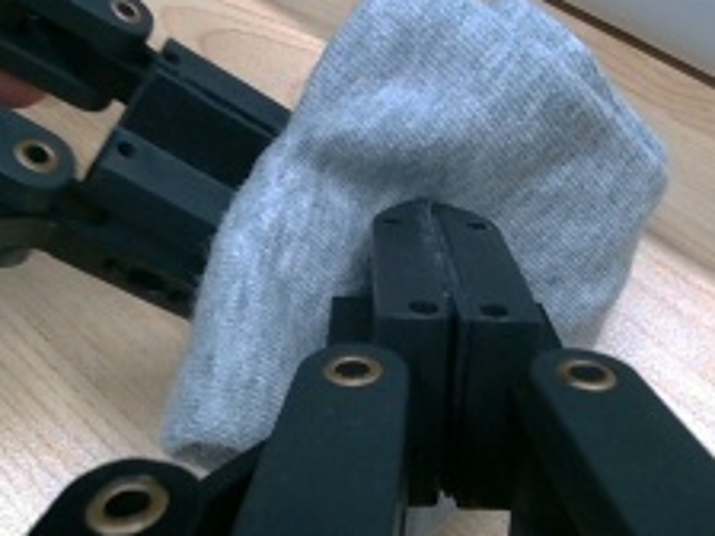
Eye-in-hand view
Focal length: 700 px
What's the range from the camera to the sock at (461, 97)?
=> 8.5 cm
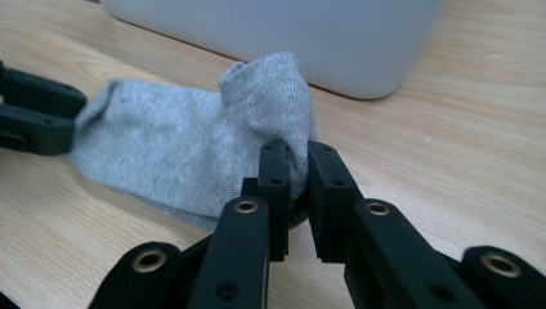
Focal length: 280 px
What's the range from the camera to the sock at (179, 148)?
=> 14.8 cm
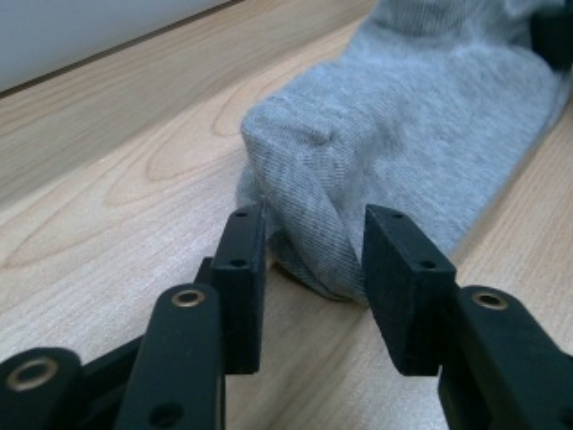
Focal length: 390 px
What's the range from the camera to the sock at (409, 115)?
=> 13.0 cm
